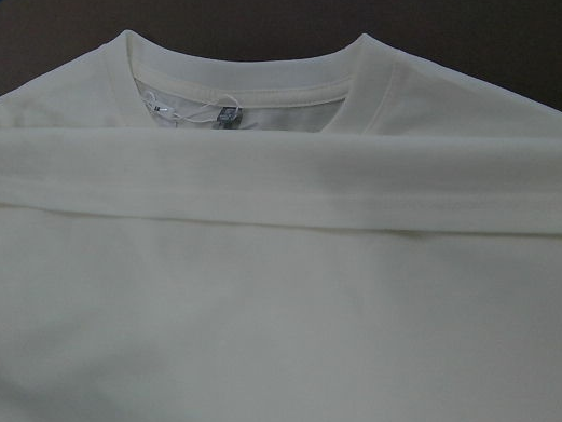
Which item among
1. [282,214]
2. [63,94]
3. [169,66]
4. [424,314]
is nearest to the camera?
[424,314]

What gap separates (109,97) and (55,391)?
0.208 metres

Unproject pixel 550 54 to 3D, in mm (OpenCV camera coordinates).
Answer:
(139, -81, 257)

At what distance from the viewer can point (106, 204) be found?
0.340 m

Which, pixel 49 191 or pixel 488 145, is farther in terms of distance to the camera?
pixel 49 191

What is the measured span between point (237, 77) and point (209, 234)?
0.102m

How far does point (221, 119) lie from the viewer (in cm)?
31.5

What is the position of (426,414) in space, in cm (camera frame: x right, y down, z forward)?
(7.8, 10.9, 27.3)

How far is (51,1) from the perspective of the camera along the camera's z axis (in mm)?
359

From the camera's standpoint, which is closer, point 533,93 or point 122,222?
point 533,93

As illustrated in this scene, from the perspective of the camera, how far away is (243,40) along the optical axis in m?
0.312

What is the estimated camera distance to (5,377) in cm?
36.3

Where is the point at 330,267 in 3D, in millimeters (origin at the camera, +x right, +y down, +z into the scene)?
(29, 33, 294)

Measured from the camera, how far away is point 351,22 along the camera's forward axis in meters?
0.290

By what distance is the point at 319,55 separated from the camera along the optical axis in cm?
29.6

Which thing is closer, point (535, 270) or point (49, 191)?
point (535, 270)

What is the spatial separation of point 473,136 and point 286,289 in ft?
0.445

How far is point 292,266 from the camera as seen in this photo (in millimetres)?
300

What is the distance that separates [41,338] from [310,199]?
215 mm

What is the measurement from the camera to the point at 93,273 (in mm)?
344

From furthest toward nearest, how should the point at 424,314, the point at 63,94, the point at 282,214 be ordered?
1. the point at 63,94
2. the point at 282,214
3. the point at 424,314

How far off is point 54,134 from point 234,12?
14.7 cm

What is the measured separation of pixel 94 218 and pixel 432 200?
22.8 centimetres
